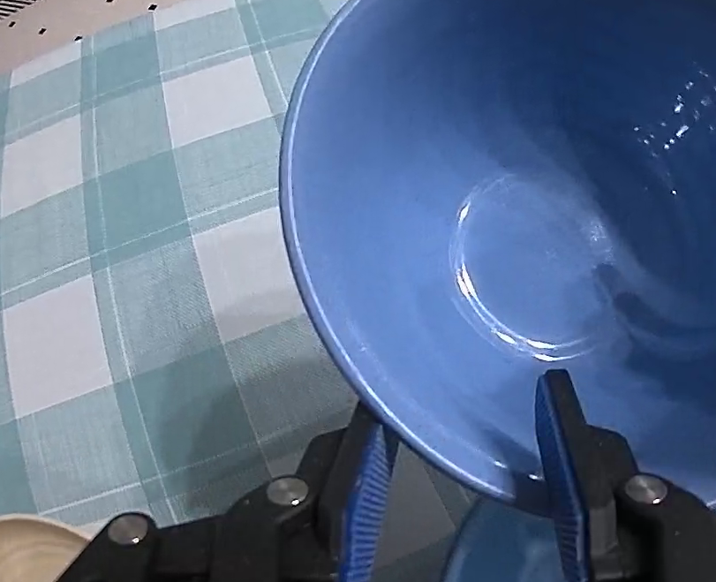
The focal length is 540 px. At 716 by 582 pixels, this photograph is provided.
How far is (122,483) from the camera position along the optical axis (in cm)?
26.5

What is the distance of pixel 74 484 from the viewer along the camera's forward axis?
0.263 m

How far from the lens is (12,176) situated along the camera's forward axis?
349mm

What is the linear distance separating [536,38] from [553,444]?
124mm

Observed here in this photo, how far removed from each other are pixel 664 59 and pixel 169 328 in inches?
10.95

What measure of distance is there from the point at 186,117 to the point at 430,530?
310 mm

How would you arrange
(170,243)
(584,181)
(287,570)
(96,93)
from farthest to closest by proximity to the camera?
(96,93) → (170,243) → (584,181) → (287,570)

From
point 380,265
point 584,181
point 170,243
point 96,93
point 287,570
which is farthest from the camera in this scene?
point 96,93

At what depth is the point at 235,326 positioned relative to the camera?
0.303 m

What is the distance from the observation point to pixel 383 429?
10.3 cm

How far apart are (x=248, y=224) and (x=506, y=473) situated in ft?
0.839

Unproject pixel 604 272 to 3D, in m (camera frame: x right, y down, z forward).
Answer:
(0.082, -0.006, 0.168)

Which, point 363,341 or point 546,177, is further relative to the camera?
point 546,177

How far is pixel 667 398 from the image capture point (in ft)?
0.471

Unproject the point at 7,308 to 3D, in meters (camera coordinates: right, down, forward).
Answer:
(-0.235, 0.017, 0.305)

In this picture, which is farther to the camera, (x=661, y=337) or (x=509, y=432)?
(x=661, y=337)

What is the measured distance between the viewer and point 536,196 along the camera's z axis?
0.565ft

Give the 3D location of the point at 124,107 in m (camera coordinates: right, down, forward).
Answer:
(-0.185, -0.133, 0.373)

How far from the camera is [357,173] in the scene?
13.4 centimetres

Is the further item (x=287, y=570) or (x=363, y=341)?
(x=363, y=341)

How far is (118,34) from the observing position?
40.9 centimetres

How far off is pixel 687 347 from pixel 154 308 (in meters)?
0.275
